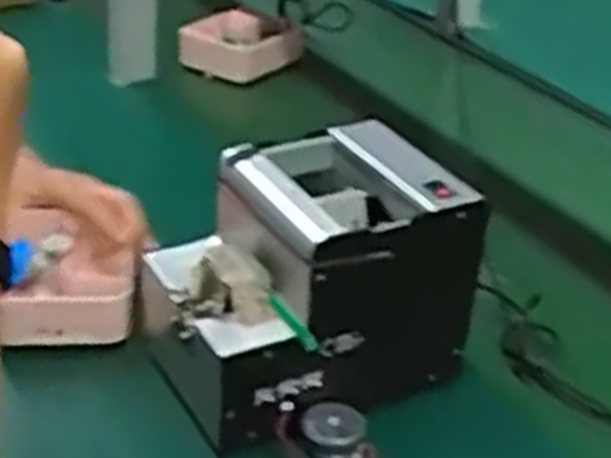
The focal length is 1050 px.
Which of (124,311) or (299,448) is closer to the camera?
(299,448)

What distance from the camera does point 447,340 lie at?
69.7 centimetres

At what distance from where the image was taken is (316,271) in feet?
1.978

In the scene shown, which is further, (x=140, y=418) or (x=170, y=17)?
(x=170, y=17)

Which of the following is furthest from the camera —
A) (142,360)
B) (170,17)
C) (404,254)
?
(170,17)

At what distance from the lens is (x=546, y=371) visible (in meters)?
0.731

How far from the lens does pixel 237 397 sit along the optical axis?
631 millimetres

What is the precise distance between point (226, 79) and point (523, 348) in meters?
0.584

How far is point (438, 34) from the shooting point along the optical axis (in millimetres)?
1338

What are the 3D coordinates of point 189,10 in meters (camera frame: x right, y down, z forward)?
(-0.127, -0.237, 1.143)

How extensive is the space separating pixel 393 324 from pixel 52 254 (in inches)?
10.72

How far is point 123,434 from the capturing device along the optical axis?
0.753m

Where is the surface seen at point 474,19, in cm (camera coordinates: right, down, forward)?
(20.4, -25.5, 131.6)

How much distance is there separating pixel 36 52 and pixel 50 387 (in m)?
0.386

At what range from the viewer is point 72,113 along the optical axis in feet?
3.567

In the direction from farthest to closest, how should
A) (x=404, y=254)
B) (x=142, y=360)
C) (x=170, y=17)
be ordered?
(x=170, y=17), (x=142, y=360), (x=404, y=254)

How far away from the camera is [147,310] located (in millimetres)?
708

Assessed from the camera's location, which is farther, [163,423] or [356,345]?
[163,423]

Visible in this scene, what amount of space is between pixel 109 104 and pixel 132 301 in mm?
444

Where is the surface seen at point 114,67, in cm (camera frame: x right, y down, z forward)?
(-20.0, -16.9, 109.4)

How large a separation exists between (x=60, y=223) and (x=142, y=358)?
14.1 cm

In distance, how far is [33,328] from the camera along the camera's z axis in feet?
2.315

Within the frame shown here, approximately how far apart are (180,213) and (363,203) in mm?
611
